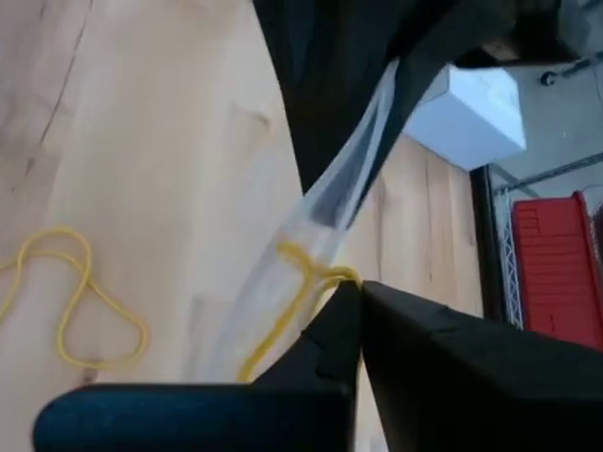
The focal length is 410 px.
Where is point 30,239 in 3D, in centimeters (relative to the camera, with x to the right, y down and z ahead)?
(-14.2, 0.7, 21.7)

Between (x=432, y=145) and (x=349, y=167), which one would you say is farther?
(x=432, y=145)

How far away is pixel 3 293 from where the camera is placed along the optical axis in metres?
0.205

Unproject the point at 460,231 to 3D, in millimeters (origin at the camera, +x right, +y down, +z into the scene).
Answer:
(195, 7, 488)

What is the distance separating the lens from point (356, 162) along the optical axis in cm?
12.0

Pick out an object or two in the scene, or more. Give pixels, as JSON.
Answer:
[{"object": "thin yellow rubber band", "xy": [300, 298]}]

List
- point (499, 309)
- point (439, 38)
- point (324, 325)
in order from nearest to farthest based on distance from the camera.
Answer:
point (324, 325) → point (439, 38) → point (499, 309)

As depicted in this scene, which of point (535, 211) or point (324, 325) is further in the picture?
point (535, 211)

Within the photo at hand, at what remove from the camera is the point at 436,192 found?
47.5 centimetres

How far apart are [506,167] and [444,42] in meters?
2.671

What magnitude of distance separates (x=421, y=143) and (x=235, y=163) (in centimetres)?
26.5

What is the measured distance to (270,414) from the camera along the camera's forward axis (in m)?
0.034

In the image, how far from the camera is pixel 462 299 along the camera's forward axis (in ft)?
1.494

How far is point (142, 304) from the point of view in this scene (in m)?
0.243

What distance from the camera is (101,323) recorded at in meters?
0.227

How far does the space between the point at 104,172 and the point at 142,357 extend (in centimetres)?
11.2

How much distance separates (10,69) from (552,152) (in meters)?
3.515

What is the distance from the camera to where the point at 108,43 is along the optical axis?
10.69 inches
